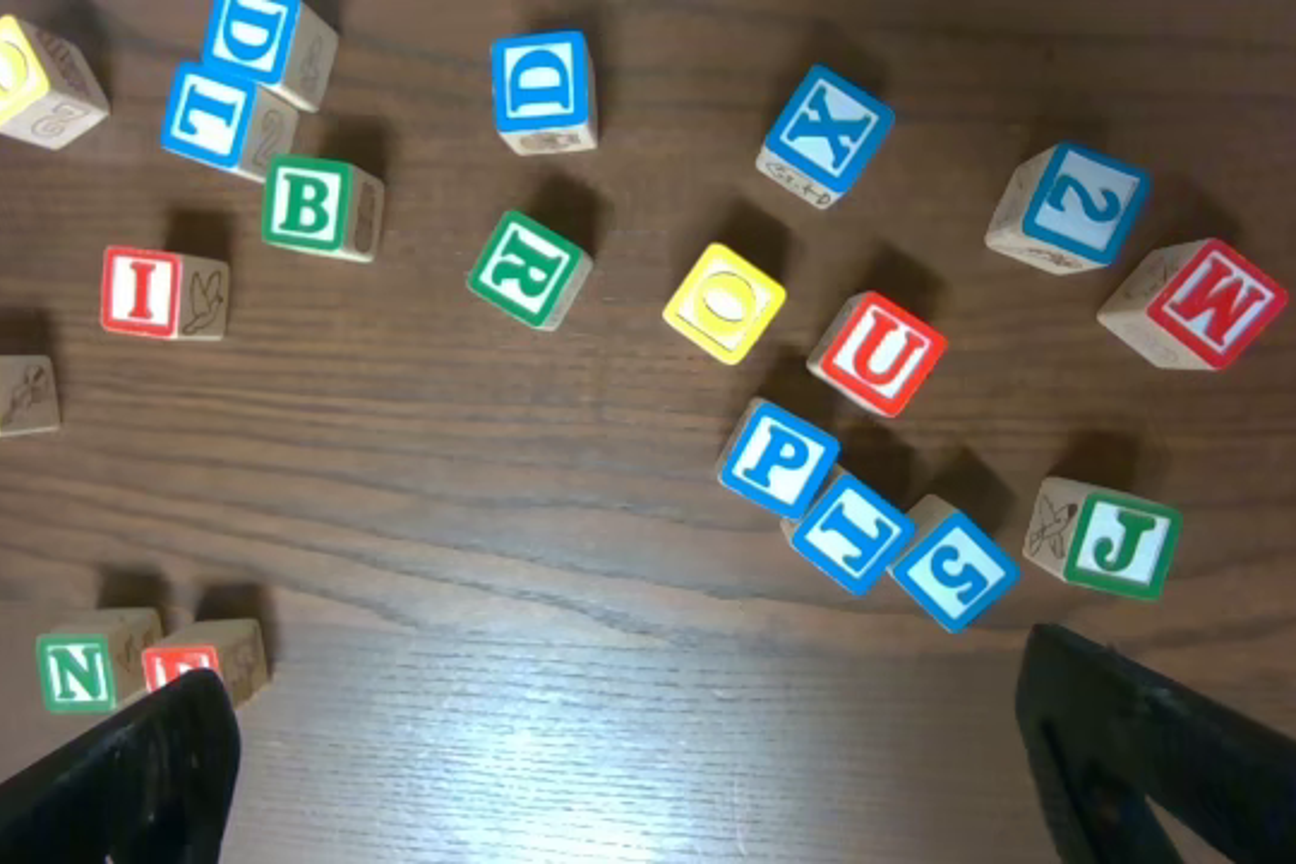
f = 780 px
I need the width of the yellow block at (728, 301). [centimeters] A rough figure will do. About 3 centimeters, judging by the image.
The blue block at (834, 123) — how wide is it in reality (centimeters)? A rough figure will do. Close to 3 centimeters.
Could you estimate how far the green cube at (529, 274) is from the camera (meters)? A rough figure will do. I'd say 0.26 meters.
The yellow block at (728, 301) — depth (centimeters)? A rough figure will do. That's 25 centimeters.
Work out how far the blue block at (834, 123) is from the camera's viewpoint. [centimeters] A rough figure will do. That's 24 centimeters.
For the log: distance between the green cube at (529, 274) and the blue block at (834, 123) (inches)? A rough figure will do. 4 inches
